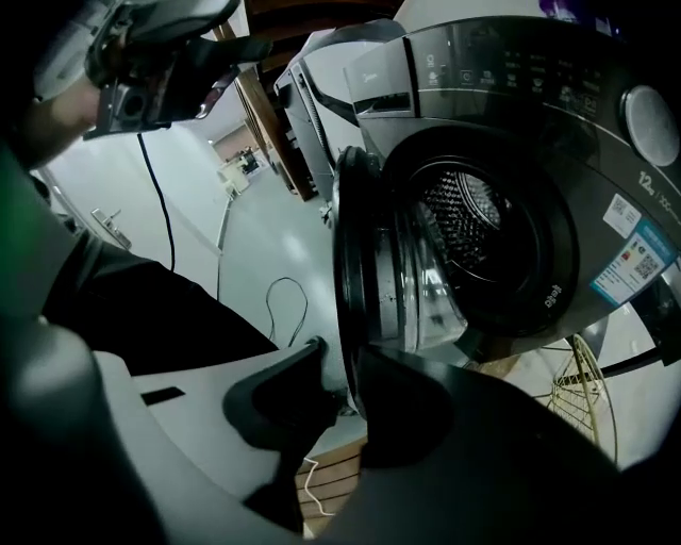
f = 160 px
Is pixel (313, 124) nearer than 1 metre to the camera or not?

Yes

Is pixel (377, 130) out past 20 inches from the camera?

No

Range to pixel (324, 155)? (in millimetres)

717

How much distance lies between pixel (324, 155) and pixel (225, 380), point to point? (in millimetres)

911

